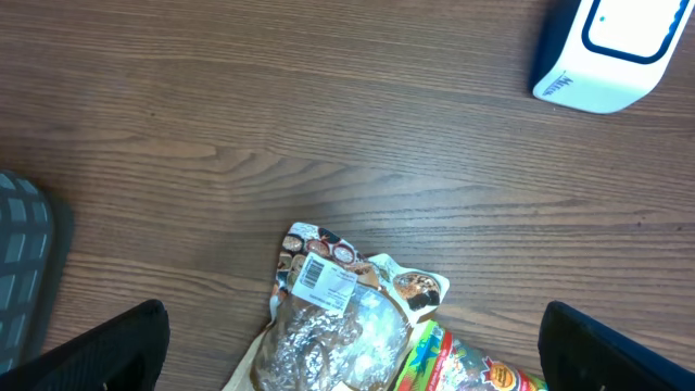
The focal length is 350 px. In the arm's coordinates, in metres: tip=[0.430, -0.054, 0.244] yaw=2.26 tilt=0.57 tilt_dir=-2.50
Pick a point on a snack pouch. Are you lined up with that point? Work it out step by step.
Snack pouch: at (355, 303)
Where the gripper would land: (340, 261)
Offset right in the image ≈ 0.014 m
Offset up in the image ≈ -0.035 m
Image right, in the arm's axes = (cos(yaw), sin(yaw)) = (cos(2.26), sin(2.26)) = (-0.636, 0.772)
Image up, in the arm's axes = (-sin(yaw), cos(yaw)) = (-0.772, -0.636)
Move = offset right × image right + offset up × image up = 0.014 × (-0.636, 0.772) + (-0.035) × (-0.772, -0.636) = (0.018, 0.033) m
New position = tip + move = (0.430, -0.054) + (0.018, 0.033) = (0.448, -0.021) m
Length of the move = √(0.018² + 0.033²) = 0.038 m
Lined up (within 0.02 m)? 0.038 ≥ 0.02, so no
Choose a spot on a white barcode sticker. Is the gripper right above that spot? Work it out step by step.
White barcode sticker: at (324, 286)
Where the gripper would land: (340, 261)
Offset right in the image ≈ -0.014 m
Offset up in the image ≈ -0.021 m
Image right, in the arm's axes = (cos(yaw), sin(yaw)) = (cos(2.26), sin(2.26)) = (-0.636, 0.772)
Image up, in the arm's axes = (-sin(yaw), cos(yaw)) = (-0.772, -0.636)
Move = offset right × image right + offset up × image up = -0.014 × (-0.636, 0.772) + (-0.021) × (-0.772, -0.636) = (0.025, 0.003) m
New position = tip + move = (0.430, -0.054) + (0.025, 0.003) = (0.455, -0.051) m
Length of the move = √(0.025² + 0.003²) = 0.025 m
Lined up (within 0.02 m)? 0.025 ≥ 0.02, so no
